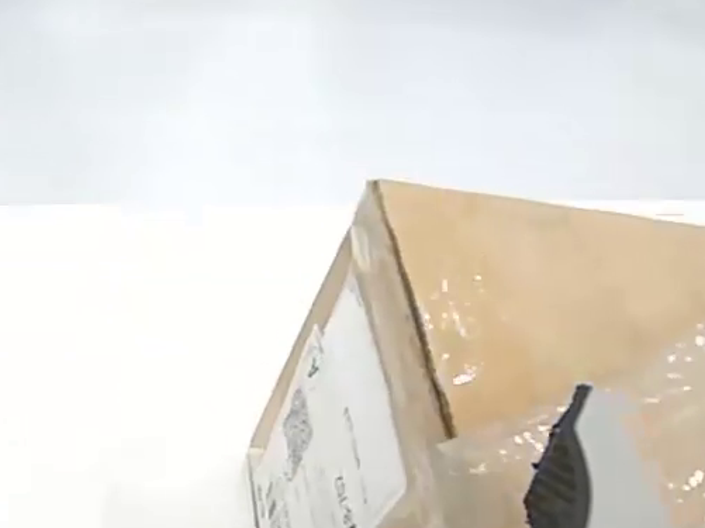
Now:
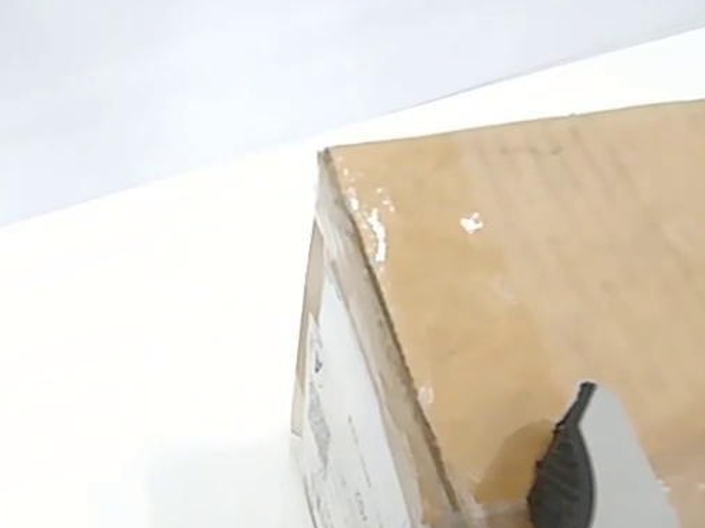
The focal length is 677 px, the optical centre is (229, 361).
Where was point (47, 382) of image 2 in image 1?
[27, 355]
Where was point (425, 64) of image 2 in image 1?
hidden
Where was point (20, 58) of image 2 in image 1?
[14, 80]
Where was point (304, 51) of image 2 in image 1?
[282, 146]
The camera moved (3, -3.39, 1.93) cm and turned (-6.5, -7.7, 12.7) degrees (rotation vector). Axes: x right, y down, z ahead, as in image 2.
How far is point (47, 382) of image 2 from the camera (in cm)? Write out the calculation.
In image 1: (27, 355)
Lens distortion: small
Without the rotation = (27, 355) rotated by (6.5, 7.7, -12.7) degrees = (117, 313)
Shift in x = 117 - 47 = 70 px
Pixels from centre = 117 - 229 = -112 px
Depth = (focal length × move right - pixels from centre × move ahead) / shift = (677 × 3 - (-112) × 1.93) / 70 = (2031 - (-216.16)) / 70 = 2247.16 / 70 = 32.1 cm
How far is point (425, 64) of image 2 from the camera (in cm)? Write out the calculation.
In image 1: hidden, so can't triangulate
Estimated depth ≈ 142.0 cm
